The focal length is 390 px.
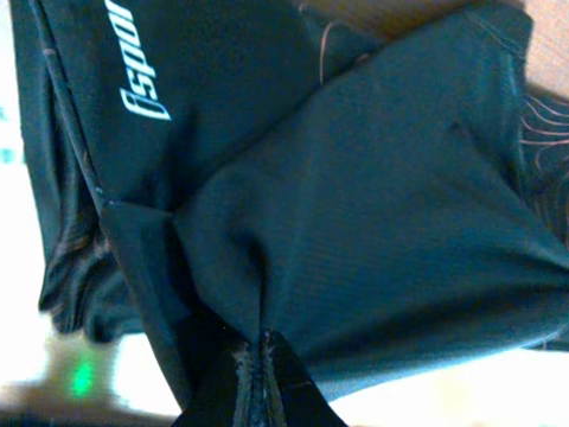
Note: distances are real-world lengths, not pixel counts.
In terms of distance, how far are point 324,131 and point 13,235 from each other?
0.555 ft

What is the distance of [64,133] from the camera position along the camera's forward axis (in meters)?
0.165

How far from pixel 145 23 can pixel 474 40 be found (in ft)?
0.504

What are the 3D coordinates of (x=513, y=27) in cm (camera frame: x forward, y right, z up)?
(19.5, 11.2, 9.1)

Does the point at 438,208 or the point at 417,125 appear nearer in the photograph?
the point at 417,125

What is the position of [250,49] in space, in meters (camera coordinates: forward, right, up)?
(0.168, -0.015, 0.072)

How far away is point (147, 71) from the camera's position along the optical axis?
0.511 feet

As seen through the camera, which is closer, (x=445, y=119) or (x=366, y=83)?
(x=366, y=83)

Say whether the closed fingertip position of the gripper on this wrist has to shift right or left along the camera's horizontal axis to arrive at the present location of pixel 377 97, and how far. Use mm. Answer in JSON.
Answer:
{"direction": "right", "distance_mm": 53}

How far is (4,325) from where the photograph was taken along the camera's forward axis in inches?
8.60

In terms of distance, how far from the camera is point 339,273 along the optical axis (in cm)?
20.6

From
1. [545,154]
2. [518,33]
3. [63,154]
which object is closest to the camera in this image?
[63,154]

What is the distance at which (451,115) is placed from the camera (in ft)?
0.683

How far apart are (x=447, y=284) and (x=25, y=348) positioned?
0.868 feet

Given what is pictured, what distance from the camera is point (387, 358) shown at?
0.218 metres

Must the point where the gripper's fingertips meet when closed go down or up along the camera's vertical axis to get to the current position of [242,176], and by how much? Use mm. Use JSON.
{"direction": "up", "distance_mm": 51}

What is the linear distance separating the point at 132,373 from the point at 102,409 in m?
0.047

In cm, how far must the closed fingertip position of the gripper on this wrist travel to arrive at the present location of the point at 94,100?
11.8

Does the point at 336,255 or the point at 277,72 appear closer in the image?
the point at 277,72

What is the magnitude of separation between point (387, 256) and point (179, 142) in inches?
4.96

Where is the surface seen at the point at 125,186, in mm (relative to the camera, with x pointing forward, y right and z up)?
(159, -68, 11)

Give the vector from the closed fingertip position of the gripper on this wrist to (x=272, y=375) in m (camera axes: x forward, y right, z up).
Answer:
(-0.024, 0.006, 0.004)

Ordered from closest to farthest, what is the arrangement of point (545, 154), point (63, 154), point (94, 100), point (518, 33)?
point (94, 100) → point (63, 154) → point (518, 33) → point (545, 154)

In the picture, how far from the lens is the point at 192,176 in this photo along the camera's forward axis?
0.570 ft

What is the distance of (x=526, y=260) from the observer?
0.257m

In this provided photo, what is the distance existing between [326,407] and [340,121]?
0.493ft

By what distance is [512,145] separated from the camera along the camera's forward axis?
0.757ft
